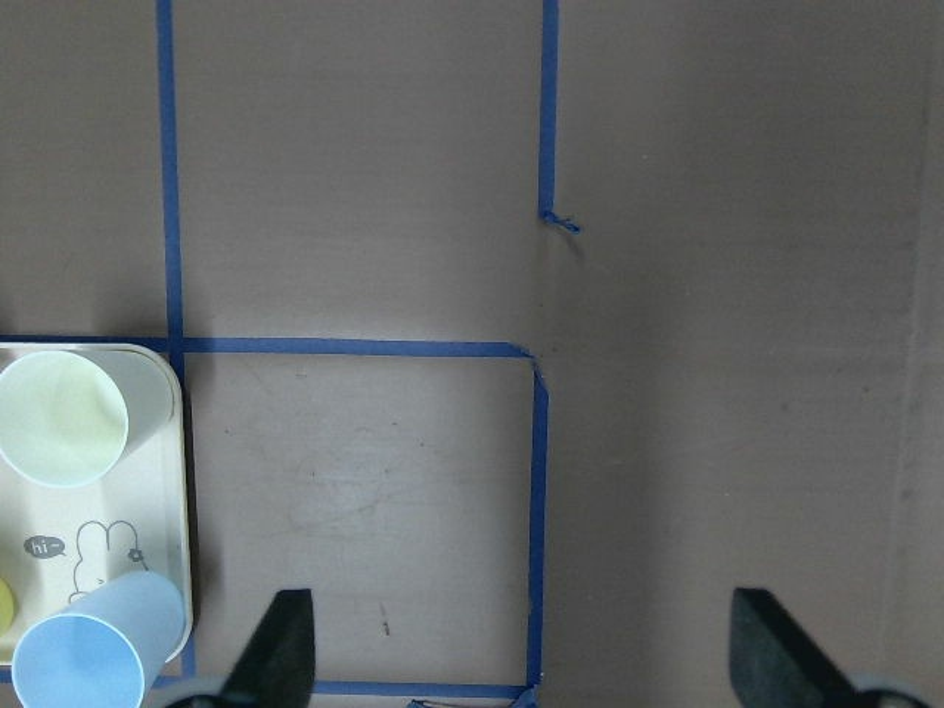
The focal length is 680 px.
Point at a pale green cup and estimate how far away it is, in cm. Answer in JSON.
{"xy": [58, 419], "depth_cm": 44.0}
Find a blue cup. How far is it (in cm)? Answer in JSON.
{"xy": [89, 665], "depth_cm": 43.6}
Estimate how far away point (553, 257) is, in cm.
43.7
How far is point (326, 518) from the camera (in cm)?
46.1
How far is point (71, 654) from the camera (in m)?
0.429
